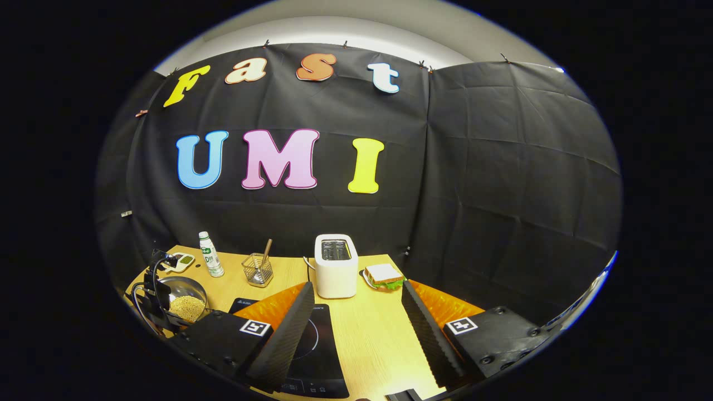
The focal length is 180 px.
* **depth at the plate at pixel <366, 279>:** 586mm
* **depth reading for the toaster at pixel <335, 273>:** 455mm
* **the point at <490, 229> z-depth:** 685mm
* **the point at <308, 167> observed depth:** 874mm
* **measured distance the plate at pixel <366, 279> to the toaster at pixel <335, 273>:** 183mm
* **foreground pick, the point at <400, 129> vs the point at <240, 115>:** The point at <240, 115>
